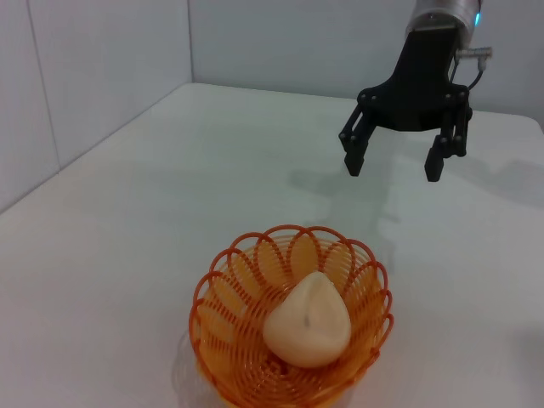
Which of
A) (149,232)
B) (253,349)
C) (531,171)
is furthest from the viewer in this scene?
(531,171)

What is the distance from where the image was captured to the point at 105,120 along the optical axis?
0.677 meters

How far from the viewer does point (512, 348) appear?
0.394 meters

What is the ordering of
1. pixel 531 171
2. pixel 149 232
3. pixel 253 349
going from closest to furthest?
pixel 253 349
pixel 149 232
pixel 531 171

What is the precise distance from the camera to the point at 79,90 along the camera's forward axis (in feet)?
2.018

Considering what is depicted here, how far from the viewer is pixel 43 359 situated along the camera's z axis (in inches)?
14.42

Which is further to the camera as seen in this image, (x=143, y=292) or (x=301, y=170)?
(x=301, y=170)

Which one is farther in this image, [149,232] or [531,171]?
[531,171]

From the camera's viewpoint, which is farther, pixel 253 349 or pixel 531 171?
pixel 531 171

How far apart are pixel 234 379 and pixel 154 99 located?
21.73 inches

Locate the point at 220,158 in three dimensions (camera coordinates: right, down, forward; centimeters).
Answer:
(-5.7, -6.0, 64.5)

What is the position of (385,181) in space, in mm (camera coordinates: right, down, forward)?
(140, -29, 610)

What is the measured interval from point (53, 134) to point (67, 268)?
0.198 meters

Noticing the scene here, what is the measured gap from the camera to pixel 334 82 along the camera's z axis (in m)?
0.884

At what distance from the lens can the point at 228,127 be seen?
0.736 m

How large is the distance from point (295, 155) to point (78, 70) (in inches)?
10.94

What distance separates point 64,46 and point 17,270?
0.268 m

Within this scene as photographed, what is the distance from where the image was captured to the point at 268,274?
419 mm

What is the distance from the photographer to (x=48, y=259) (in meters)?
0.462

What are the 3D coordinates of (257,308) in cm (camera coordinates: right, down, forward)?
(-0.6, 7.9, 39.9)

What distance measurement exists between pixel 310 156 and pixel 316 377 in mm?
356

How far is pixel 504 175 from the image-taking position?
636 mm

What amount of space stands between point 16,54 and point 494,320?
0.499m
